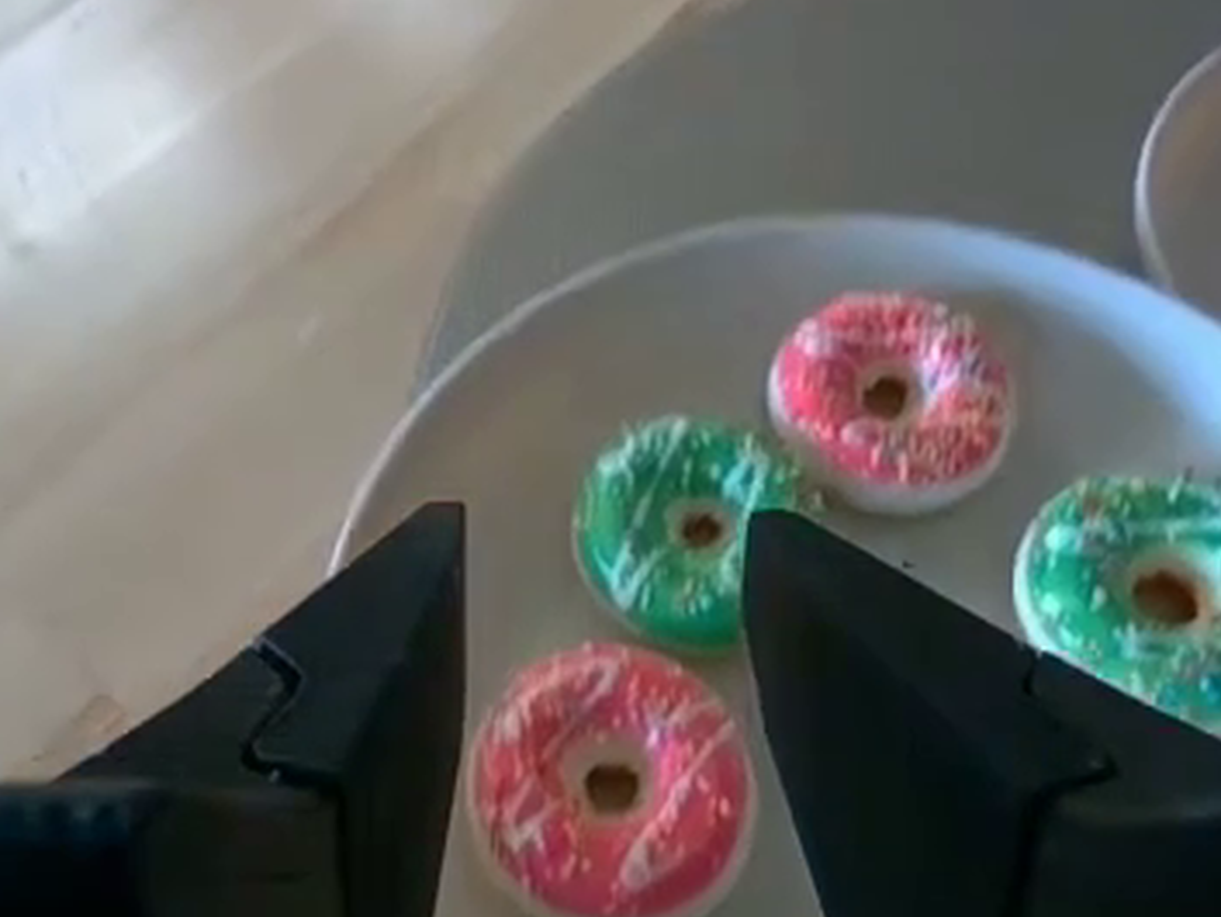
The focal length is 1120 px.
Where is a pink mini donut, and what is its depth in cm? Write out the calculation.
Location: (887, 375)
Endpoints: (827, 308), (961, 497)
Size in the image = sqrt((961 - 827)**2 + (497 - 308)**2) = 232 px
True size ~ 4.9 cm
Distance = focal length * true size / size in the image = 1120 * 4.9 / 232 = 23.7 cm
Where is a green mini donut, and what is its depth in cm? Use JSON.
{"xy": [1163, 596], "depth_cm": 21.2}
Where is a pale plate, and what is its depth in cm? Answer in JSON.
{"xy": [1157, 396], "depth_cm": 23.4}
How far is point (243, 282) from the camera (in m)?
0.311
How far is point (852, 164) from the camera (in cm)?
31.3
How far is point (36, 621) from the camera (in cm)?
25.1
